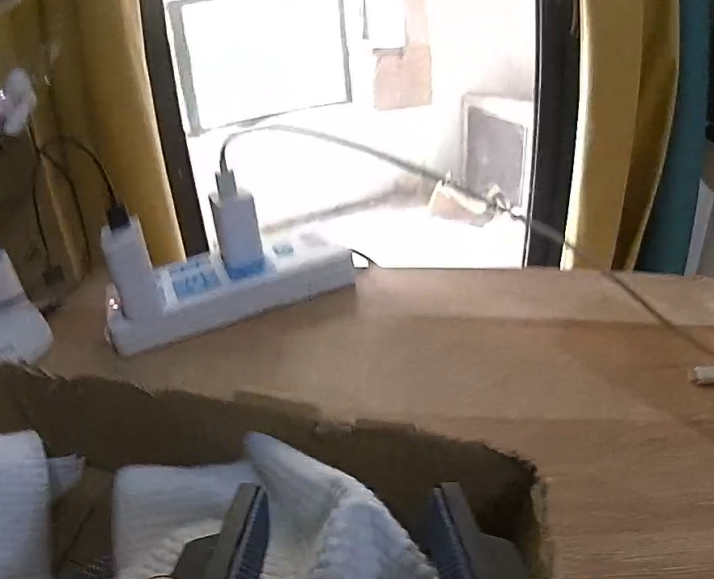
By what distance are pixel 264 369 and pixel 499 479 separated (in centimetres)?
18.8

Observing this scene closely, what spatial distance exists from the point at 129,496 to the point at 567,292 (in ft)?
1.063

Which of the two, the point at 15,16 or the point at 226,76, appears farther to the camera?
the point at 226,76

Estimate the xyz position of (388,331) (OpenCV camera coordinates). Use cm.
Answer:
(2.1, 2.8, 33.1)

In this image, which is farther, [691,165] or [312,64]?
[312,64]

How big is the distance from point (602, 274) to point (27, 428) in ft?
1.383

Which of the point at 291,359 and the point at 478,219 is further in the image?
the point at 478,219

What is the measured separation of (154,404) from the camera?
0.186 metres

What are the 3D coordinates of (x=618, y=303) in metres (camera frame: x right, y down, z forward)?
(0.195, 0.005, 0.339)

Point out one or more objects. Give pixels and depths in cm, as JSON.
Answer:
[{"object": "torn cardboard box", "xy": [162, 419], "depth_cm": 18.8}, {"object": "wooden desk", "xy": [599, 362], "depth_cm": 28.5}]

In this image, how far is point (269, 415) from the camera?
0.562 feet

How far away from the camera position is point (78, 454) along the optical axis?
223mm

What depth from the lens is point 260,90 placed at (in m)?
1.805

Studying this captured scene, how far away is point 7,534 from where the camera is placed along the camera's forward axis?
0.503 feet

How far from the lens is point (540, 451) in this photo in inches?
9.07

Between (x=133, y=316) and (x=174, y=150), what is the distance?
429mm

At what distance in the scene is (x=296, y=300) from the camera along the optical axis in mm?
372

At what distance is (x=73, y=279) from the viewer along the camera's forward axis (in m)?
0.425
